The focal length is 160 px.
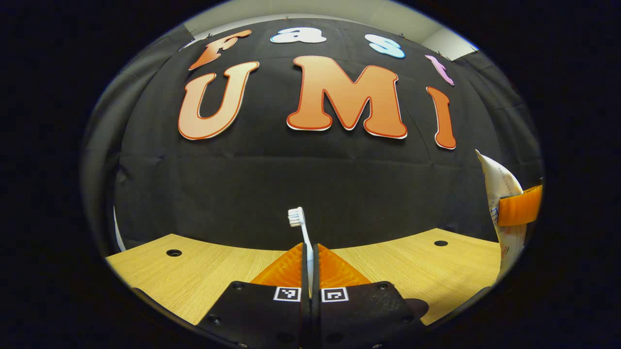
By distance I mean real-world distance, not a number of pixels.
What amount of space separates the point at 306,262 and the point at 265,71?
571 millimetres

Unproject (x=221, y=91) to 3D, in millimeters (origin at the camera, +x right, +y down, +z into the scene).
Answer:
(-293, -326, 380)

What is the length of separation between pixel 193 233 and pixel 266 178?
400 mm

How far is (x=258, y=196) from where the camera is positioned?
43.3 centimetres

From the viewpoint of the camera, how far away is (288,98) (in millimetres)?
405

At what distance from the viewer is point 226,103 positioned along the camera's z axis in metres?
0.385

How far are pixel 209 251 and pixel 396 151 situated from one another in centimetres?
74.1

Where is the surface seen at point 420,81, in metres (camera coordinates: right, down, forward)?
(0.500, -0.493, 0.424)

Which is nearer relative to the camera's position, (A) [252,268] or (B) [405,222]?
(A) [252,268]

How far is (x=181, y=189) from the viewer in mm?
405

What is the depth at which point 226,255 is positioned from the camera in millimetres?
386

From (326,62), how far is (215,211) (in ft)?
2.244

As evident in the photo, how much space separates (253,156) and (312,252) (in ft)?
1.214

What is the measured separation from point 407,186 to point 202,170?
0.698 metres

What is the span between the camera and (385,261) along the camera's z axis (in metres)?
0.366

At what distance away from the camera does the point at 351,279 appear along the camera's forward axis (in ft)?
0.234

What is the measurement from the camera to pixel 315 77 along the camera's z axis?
15.72 inches

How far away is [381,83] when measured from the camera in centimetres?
42.3

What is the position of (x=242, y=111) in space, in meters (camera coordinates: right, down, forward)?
(-0.200, -0.226, 0.396)
